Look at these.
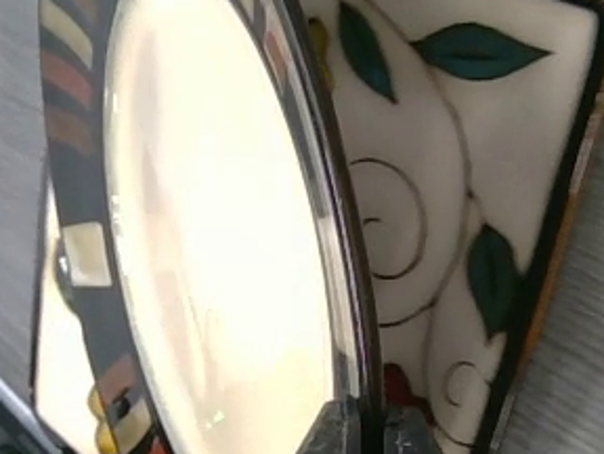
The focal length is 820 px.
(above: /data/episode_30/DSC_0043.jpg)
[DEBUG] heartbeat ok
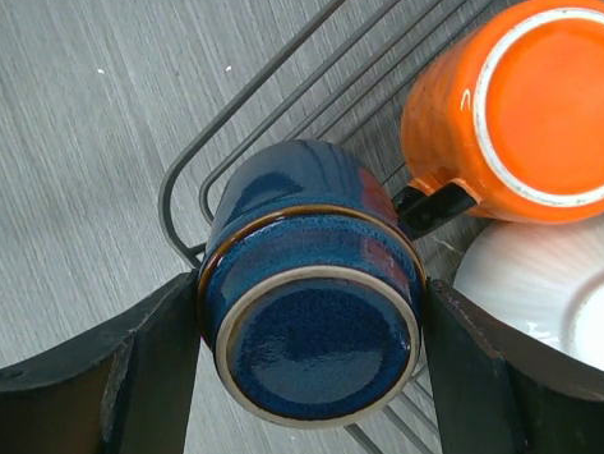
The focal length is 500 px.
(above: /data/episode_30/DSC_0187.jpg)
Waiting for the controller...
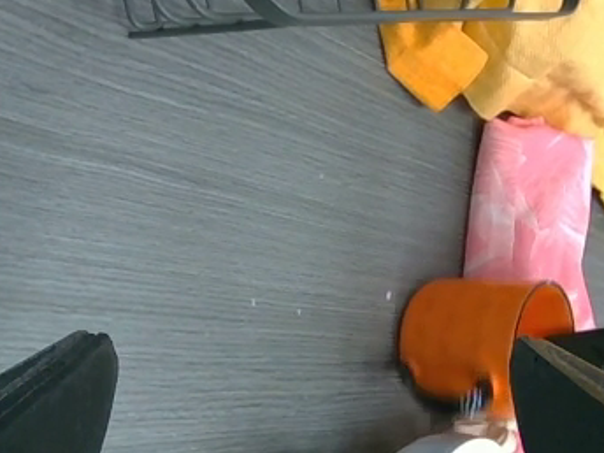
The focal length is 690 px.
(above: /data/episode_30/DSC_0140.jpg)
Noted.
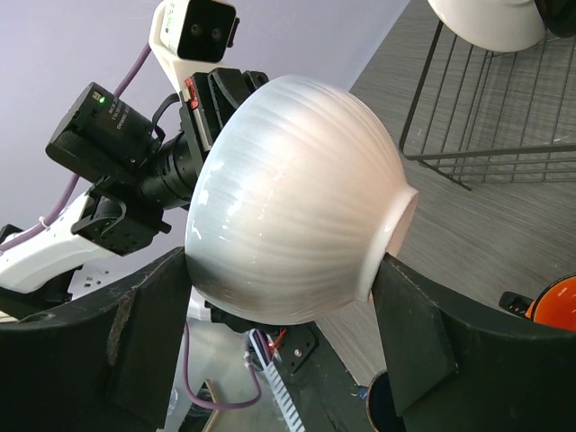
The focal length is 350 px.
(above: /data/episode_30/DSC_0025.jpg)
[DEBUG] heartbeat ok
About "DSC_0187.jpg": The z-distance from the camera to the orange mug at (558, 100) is 17 cm.
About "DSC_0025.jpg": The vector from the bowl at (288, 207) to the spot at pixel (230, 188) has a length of 2 cm.
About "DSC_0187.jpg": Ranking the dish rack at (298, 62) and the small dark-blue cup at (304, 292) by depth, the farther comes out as the dish rack.
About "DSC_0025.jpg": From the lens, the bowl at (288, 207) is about 12 cm away.
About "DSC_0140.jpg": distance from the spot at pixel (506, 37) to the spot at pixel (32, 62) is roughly 29 cm
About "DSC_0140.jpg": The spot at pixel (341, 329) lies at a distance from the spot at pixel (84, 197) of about 18 cm.
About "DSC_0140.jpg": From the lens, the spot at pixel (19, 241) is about 27 cm away.
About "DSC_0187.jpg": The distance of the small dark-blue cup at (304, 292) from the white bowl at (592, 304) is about 14 cm.
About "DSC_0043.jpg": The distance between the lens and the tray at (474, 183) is 21 cm.
